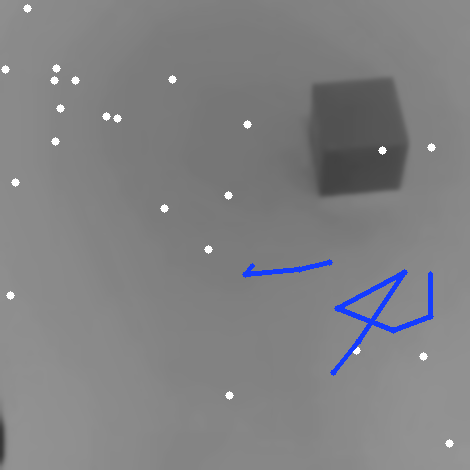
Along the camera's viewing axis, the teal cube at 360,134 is 16 inches out.
